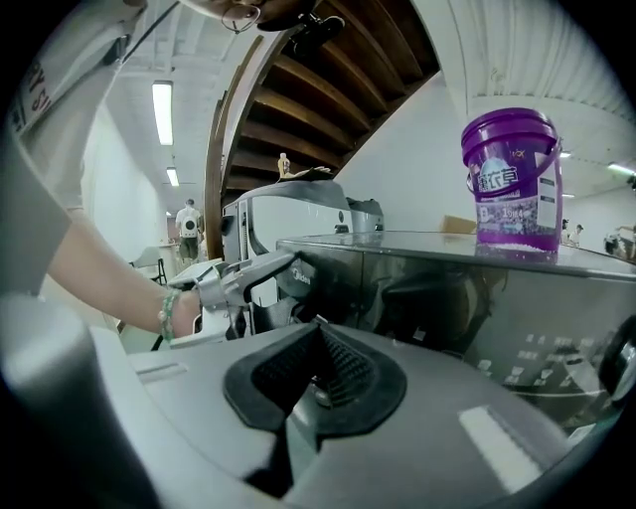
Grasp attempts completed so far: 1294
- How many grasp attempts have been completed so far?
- 1294 grasp attempts
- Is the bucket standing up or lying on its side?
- The bucket is standing upright.
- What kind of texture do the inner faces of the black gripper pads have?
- a grid of small bumps
- Tell me if pixel [453, 198] is beyond 200 cm from the camera. Format: JSON
- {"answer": false}
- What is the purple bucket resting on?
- on top of the shiny Midea appliance
- How far back from the lens is the point at [305, 279]? Use centimetres. A rough figure will do. Format: JSON
- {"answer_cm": 20}
